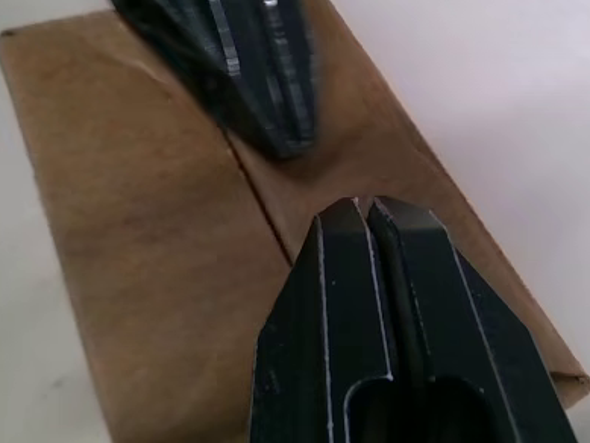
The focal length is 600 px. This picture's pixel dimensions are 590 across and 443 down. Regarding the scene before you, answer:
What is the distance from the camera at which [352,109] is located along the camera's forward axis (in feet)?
0.422

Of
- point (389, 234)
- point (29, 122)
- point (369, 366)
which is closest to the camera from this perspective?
point (369, 366)

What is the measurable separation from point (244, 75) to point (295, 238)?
1.19 inches

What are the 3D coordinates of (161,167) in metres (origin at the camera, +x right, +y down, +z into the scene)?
(-0.025, -0.010, 0.111)

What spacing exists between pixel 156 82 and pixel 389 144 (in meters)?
0.048

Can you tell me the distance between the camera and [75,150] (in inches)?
4.40

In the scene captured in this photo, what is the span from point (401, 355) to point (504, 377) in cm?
1.1

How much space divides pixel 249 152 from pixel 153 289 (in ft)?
0.115

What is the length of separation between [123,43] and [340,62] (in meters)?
0.048

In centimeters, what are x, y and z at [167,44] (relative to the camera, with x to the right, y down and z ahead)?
(-2.2, -3.1, 10.3)

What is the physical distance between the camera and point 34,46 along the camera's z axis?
13.0 centimetres

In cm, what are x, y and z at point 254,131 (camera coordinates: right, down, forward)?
(-0.7, -1.5, 10.1)

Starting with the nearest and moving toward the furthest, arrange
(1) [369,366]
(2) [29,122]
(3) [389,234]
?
1. (1) [369,366]
2. (3) [389,234]
3. (2) [29,122]

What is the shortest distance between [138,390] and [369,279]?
4.2 cm

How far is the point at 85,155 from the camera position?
0.111 metres

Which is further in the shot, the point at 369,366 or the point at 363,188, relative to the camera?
the point at 363,188

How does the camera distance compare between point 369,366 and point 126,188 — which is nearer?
point 369,366

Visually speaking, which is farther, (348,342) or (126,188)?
(126,188)

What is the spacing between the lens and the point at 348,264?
0.077m

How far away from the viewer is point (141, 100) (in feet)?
0.383

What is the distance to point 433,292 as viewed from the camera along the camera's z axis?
69 millimetres

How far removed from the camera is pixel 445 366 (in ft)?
0.201

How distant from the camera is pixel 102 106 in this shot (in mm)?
116
